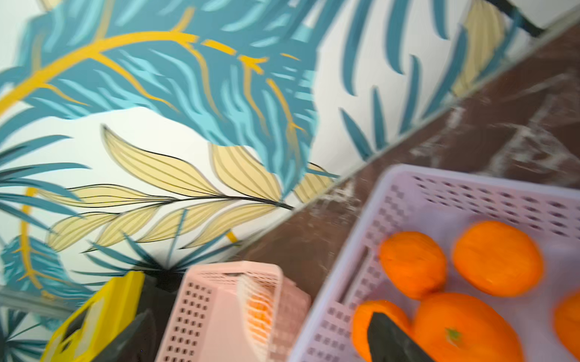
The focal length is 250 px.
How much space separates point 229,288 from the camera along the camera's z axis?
1.616 feet

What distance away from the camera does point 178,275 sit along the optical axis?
2.033 feet

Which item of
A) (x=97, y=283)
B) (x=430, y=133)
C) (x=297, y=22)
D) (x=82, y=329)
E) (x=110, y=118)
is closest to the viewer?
(x=297, y=22)

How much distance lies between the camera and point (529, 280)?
0.230m

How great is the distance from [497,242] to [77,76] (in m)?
0.512

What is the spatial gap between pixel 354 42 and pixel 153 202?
16.88 inches

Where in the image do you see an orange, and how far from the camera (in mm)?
(469, 345), 216 mm

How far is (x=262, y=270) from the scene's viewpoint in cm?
35.9

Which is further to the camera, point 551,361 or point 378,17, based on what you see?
point 378,17

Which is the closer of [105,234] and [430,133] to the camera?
[430,133]

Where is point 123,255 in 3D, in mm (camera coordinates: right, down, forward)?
(-391, 163, 543)

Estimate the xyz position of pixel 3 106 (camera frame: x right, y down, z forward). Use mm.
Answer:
(-413, -100, 312)

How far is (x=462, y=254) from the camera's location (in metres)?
0.264

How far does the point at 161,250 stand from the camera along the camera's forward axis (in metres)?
0.550

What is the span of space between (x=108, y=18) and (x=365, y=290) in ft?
1.434

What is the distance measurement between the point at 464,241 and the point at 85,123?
1.666 feet

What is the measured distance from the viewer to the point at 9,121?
32.5cm

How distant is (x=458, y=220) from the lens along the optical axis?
1.038ft
